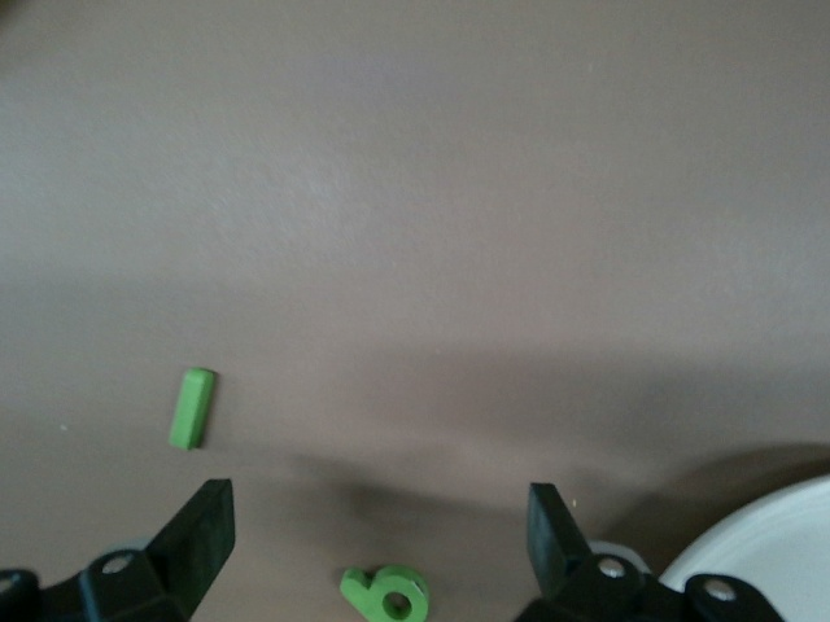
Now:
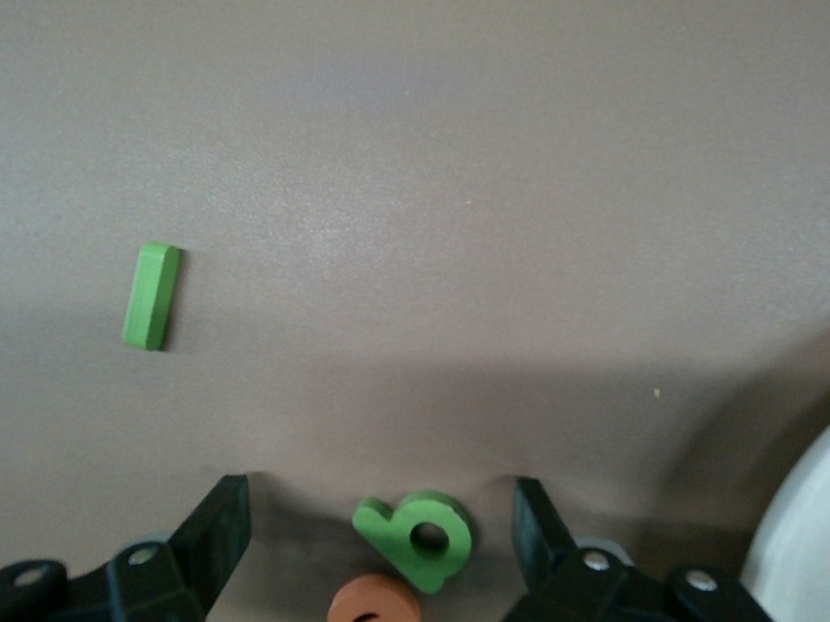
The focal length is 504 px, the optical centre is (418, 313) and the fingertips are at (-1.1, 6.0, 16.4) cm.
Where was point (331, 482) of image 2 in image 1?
[324, 554]
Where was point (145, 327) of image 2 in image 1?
[187, 435]
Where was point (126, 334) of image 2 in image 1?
[172, 440]
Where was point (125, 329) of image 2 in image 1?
[171, 436]
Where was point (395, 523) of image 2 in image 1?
[372, 591]
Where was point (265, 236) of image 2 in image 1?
[283, 356]
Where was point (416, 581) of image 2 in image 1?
out of view
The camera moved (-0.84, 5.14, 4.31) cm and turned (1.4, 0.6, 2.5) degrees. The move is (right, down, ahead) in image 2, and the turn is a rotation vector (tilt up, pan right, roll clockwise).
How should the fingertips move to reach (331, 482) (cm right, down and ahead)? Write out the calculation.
Same point in image 1: (324, 554)
Lens distortion: small
With the camera's turn undone = (324, 554) rotated by (-1.4, -0.6, -2.5) degrees = (328, 574)
Shift in y = 574 - 482 = 92 px
Pixels from centre = 574 - 313 = 261 px
Depth = (focal length · move down - pixels from centre · move ahead) / shift = (504 · 5.14 - 261 · 4.31) / 92 = (2590.56 - 1124.91) / 92 = 1465.65 / 92 = 15.9 cm
Right of the camera = (x - centre x) · depth / focal length = (331 - 418) · 15.9 / 504 = -2.7 cm
Down from the camera = (y - centre y) · depth / focal length = (482 - 313) · 15.9 / 504 = 5.3 cm
Offset = (right, down, depth) - fingertips = (-2.7, 5.3, 15.9) - (-1.1, 6.0, 16.4) = (-1.6, -0.7, -0.5) cm
Is that point where the fingertips would close? yes
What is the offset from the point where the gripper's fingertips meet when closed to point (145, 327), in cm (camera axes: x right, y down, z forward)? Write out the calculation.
Same point in image 1: (187, 435)
Lens distortion: small
With the camera's turn undone = (187, 435) rotated by (-1.4, -0.6, -2.5) degrees = (185, 459)
Shift in y = 459 - 327 = 132 px
Pixels from centre = 459 - 313 = 146 px
Depth = (focal length · move down - pixels from centre · move ahead) / shift = (504 · 5.14 - 146 · 4.31) / 132 = (2590.56 - 629.26) / 132 = 1961.3 / 132 = 14.9 cm
Right of the camera = (x - centre x) · depth / focal length = (145 - 418) · 14.9 / 504 = -8.1 cm
Down from the camera = (y - centre y) · depth / focal length = (327 - 313) · 14.9 / 504 = 0.4 cm
Offset = (right, down, depth) - fingertips = (-8.1, 0.4, 14.9) - (-1.1, 6.0, 16.4) = (-7.0, -5.6, -1.5) cm
Is that point where the fingertips would close? no
